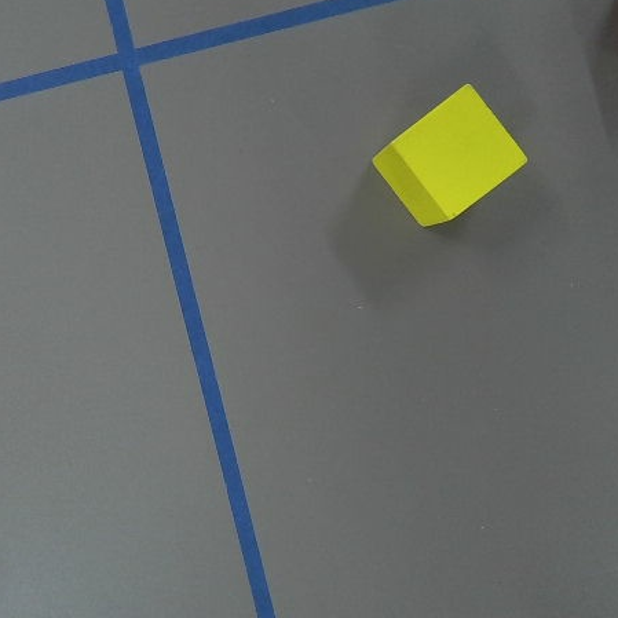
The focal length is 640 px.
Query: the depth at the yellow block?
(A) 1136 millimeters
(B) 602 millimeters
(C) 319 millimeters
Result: C
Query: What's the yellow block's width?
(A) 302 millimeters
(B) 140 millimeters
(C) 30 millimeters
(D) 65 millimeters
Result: D
